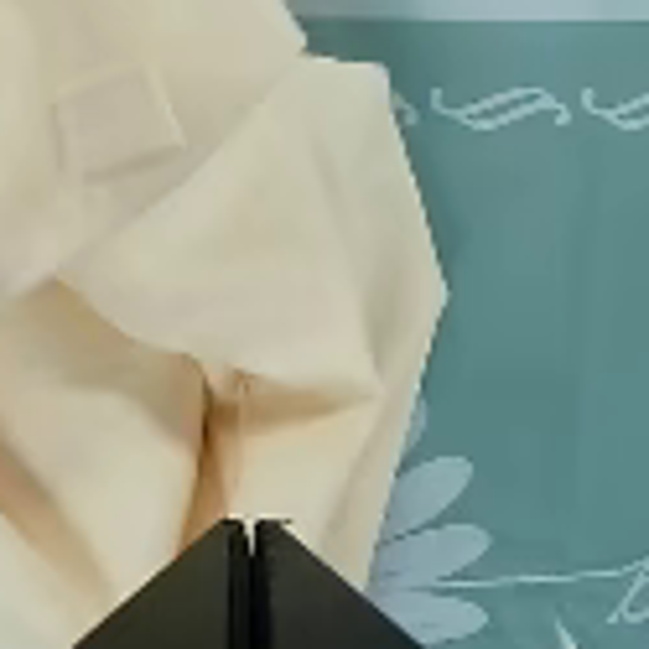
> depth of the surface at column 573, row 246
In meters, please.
0.297 meters.
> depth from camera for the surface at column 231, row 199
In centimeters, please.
26.5 centimeters.
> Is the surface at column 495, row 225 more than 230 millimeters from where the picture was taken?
Yes.
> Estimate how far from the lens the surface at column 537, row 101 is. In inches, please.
11.3 inches.
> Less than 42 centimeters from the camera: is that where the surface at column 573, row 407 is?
Yes.
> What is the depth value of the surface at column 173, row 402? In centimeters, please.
28.0 centimeters.
